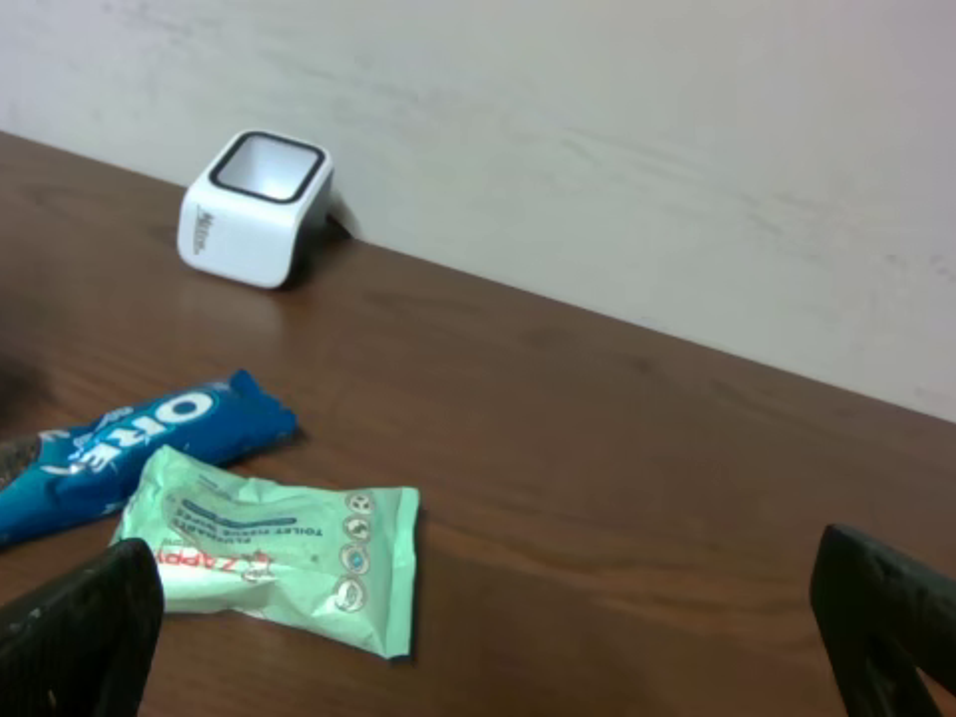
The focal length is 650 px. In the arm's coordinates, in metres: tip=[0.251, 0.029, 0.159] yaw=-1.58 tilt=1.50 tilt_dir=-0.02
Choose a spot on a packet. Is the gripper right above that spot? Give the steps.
Packet: pixel (289, 554)
Going straight down, the gripper lands: below the image
Gap right in the image ≈ -0.046 m
Gap up in the image ≈ 0.122 m
Image right, in the arm's axes = (cos(yaw), sin(yaw)) = (cos(-1.58), sin(-1.58)) = (-0.009, -1.000)
Image up, in the arm's axes = (-sin(yaw), cos(yaw)) = (1.000, -0.009)
Move = gap right × image right + gap up × image up = -0.046 × (-0.009, -1.000) + 0.122 × (1.000, -0.009) = (0.122, 0.045) m
Goal = tip + move = (0.251, 0.029) + (0.122, 0.045) = (0.373, 0.074) m
Length of the move = √(0.122² + 0.045²) = 0.130 m
Lined up (within 0.02 m)? 0.130 ≥ 0.02, so no
